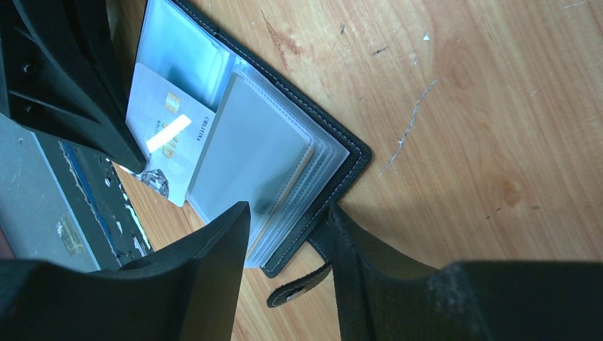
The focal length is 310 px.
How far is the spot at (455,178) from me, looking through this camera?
approx. 117 millimeters
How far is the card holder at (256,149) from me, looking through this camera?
approx. 146 millimeters
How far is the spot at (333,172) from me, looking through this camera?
approx. 136 millimeters
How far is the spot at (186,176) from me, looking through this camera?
approx. 186 millimeters
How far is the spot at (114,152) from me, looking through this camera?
approx. 197 millimeters
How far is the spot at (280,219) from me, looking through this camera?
approx. 154 millimeters
